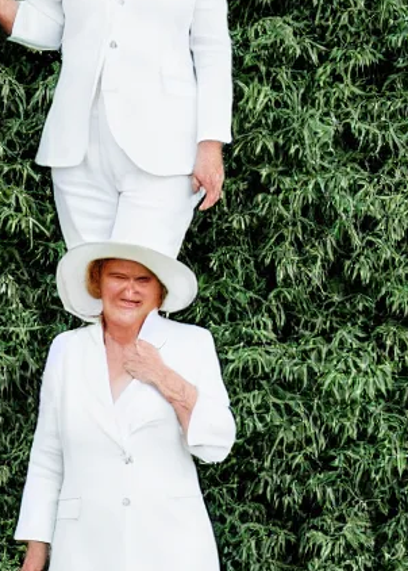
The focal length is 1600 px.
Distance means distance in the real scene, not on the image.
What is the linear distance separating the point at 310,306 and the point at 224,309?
339 millimetres

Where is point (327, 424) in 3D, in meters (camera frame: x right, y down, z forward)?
(0.48, 0.53, 6.19)

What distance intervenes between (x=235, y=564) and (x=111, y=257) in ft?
4.57

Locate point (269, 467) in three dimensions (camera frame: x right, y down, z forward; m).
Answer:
(0.25, 0.69, 6.14)

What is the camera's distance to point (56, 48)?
19.7 ft

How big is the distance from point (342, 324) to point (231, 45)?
3.89 feet

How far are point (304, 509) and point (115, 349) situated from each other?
3.92ft

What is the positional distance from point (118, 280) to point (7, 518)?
3.98ft

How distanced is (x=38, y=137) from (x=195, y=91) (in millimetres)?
837

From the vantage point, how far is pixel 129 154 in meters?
5.63

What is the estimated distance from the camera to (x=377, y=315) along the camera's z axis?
21.0 ft

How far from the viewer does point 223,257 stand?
6.29 meters

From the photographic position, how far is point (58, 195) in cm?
590

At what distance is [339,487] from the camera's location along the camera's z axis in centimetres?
617

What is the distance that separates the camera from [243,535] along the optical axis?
6088mm

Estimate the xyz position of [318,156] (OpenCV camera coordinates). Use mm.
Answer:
(450, -509, 6278)

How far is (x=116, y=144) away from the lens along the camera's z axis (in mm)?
5678

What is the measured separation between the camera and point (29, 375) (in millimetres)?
6193
